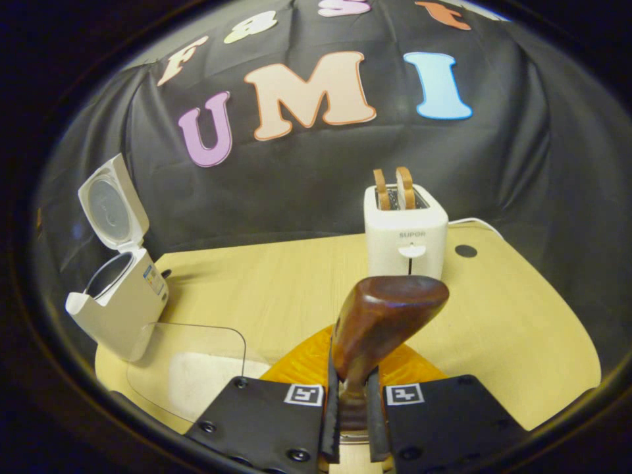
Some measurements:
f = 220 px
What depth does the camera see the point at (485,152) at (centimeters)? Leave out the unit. 46.9
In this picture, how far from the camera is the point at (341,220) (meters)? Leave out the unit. 0.730
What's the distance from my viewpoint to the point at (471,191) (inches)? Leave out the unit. 21.8
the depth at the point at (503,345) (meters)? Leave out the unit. 0.188
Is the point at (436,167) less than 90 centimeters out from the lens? yes
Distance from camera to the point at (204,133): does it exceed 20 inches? yes
